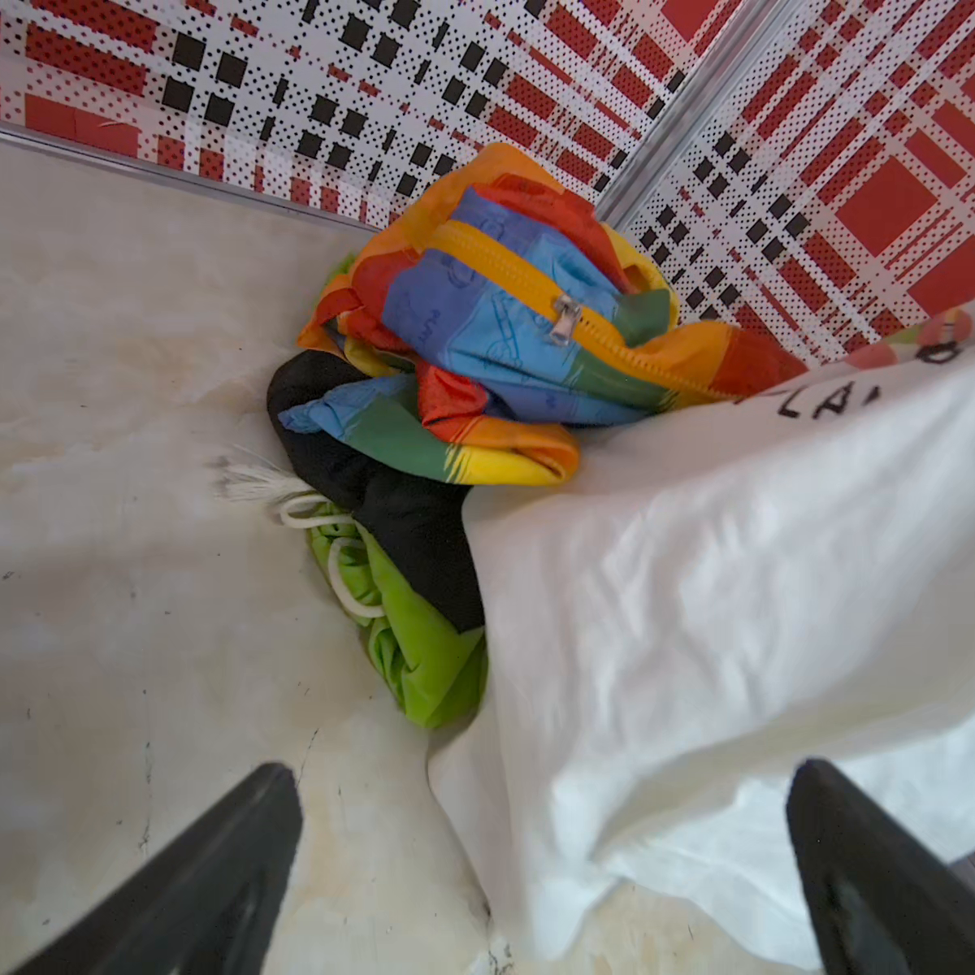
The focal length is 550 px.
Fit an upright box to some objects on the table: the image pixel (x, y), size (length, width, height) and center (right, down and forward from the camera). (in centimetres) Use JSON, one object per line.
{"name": "green drawstring bag", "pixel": [435, 673], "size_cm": [13.2, 4.8, 3.8], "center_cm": [-5.4, 6.9, 31.1]}

